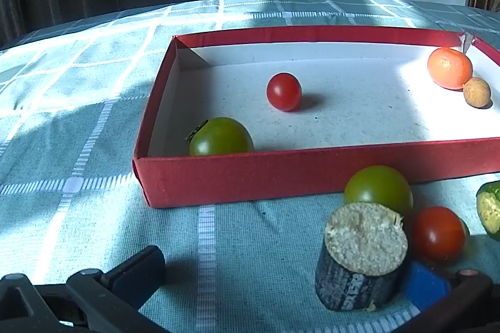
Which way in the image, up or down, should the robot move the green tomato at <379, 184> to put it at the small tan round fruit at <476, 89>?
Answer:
up
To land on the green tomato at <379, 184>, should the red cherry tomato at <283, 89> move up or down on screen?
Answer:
down
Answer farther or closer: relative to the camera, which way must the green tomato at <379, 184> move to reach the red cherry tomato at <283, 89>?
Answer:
farther
